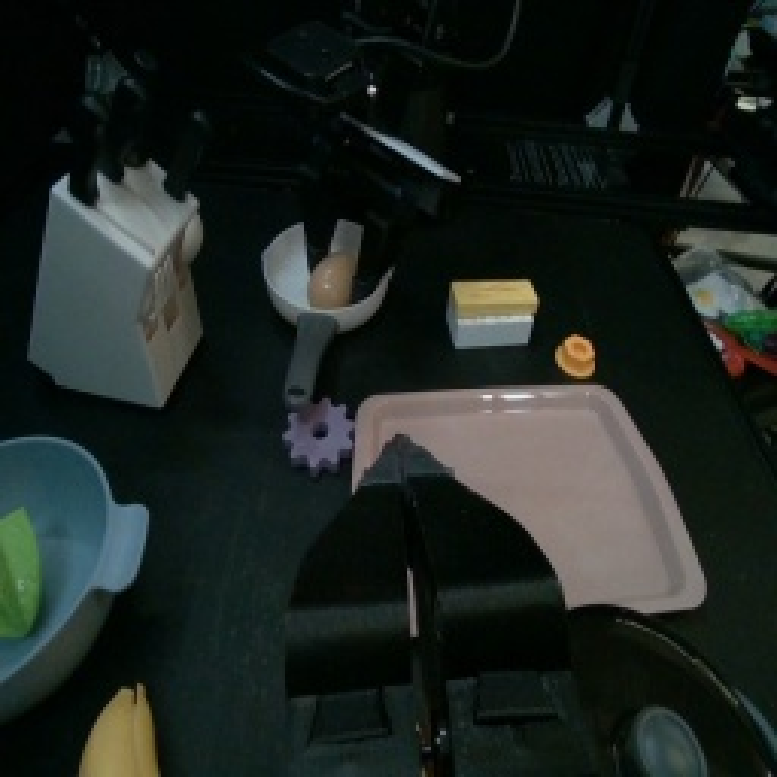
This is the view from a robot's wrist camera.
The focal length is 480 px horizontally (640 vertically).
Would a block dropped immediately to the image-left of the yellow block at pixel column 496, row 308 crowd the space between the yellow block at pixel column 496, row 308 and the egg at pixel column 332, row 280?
Yes.
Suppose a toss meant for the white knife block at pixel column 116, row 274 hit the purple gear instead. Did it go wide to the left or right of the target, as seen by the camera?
Right.
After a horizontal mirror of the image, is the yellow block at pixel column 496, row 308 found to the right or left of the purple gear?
Left.
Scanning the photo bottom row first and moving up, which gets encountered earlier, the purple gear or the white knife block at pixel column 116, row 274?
The purple gear.
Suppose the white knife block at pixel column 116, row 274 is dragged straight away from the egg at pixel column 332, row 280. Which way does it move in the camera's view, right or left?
Left.
